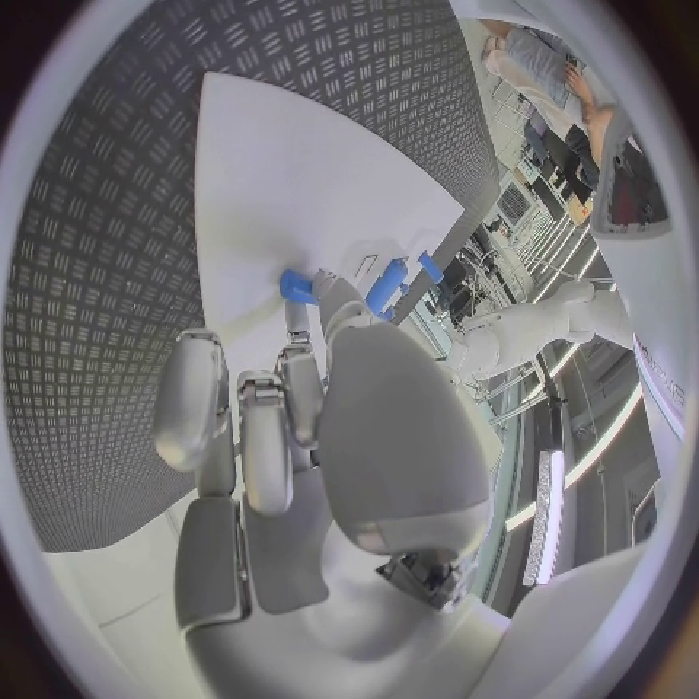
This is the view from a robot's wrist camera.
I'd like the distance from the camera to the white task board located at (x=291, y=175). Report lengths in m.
Roughly 0.074 metres.
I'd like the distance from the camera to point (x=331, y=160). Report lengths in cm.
Close to 8.0 centimetres.
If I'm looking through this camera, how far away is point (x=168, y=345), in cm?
Around 8.9 centimetres.
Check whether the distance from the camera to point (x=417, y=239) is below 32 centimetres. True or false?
true
